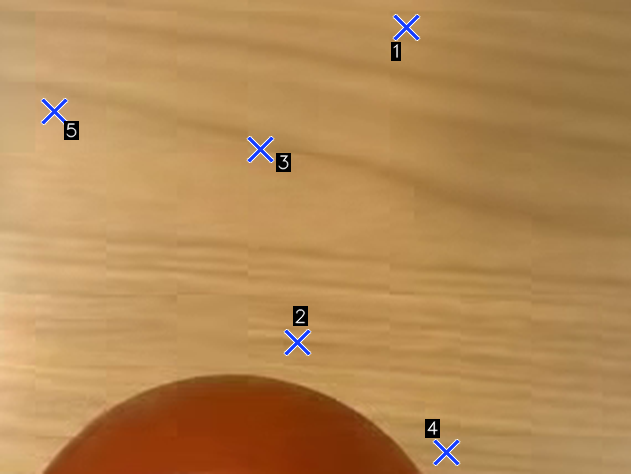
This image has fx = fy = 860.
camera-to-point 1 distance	8.9 inches.
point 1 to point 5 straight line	3.7 inches.
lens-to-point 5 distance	8.7 inches.
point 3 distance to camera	9.0 inches.
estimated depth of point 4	10.1 inches.
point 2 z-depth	9.6 inches.
